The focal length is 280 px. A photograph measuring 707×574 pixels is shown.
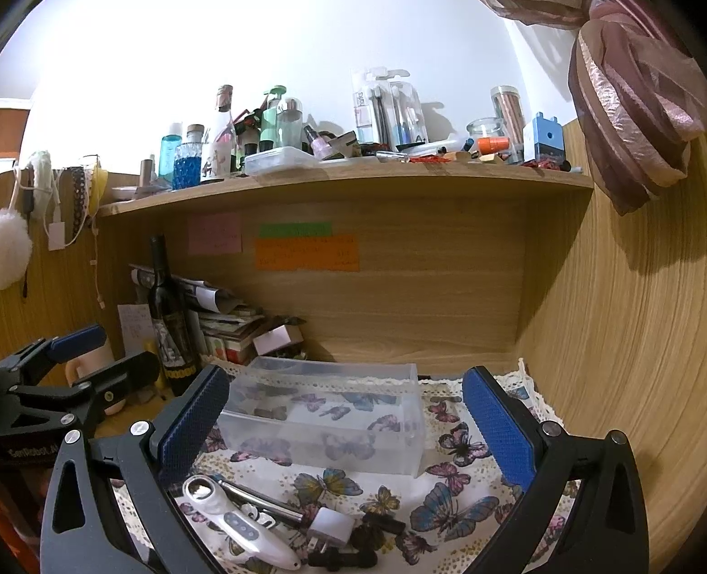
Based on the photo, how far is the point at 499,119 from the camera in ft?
1.02

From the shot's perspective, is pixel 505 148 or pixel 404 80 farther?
pixel 404 80

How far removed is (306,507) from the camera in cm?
22.8

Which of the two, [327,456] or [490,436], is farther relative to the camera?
[327,456]

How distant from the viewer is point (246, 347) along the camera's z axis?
47.5cm

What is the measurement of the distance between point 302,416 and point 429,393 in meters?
0.22

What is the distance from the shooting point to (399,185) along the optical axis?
1.071 feet

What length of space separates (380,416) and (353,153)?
0.36 meters

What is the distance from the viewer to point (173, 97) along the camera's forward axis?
497 millimetres

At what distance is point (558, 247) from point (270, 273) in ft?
1.67

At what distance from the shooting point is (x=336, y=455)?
10.90 inches

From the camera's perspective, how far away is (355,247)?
19.74 inches

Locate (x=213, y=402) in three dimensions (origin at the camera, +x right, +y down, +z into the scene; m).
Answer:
(-0.052, 0.043, 0.089)

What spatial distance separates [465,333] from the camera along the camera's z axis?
50.2cm

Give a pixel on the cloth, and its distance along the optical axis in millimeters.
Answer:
[443, 494], 235 millimeters

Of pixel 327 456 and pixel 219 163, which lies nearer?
pixel 327 456

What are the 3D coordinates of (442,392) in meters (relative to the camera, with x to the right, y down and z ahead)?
(0.155, 0.180, 0.442)

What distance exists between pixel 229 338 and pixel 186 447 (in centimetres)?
42.5
